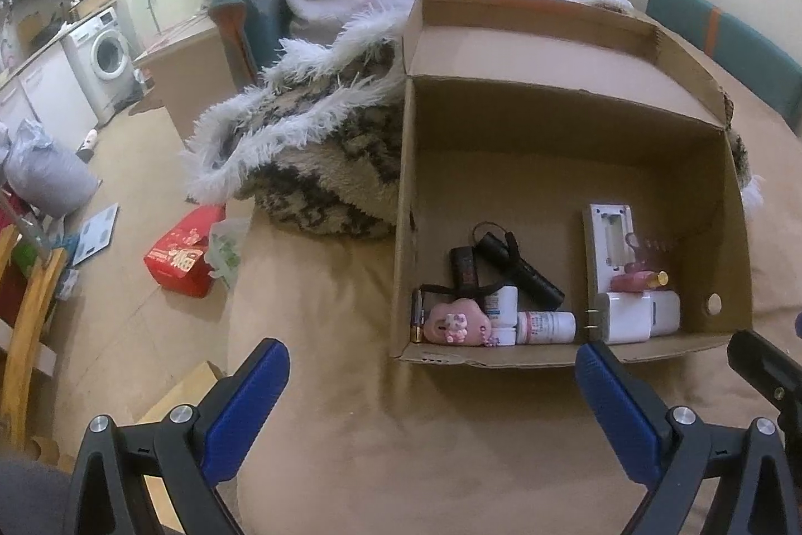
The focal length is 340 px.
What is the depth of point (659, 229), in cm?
29.5
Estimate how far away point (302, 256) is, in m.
0.315
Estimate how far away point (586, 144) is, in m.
0.285
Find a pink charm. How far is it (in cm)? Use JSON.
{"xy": [459, 323], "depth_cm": 25.0}
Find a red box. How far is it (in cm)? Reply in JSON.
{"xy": [177, 264], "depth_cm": 72.3}
